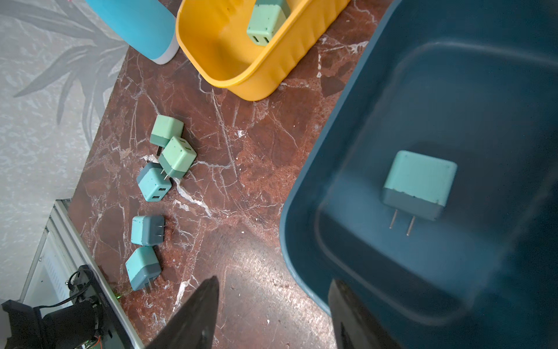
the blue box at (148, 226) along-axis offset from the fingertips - 16.7 centimetres
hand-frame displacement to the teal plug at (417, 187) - 11.3 centimetres right; 1.2 centimetres up; 7.2 centimetres forward
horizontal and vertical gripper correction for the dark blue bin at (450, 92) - 15.5 centimetres right; 7.2 centimetres up
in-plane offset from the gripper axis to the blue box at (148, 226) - 18.7 centimetres left; 10.6 centimetres down
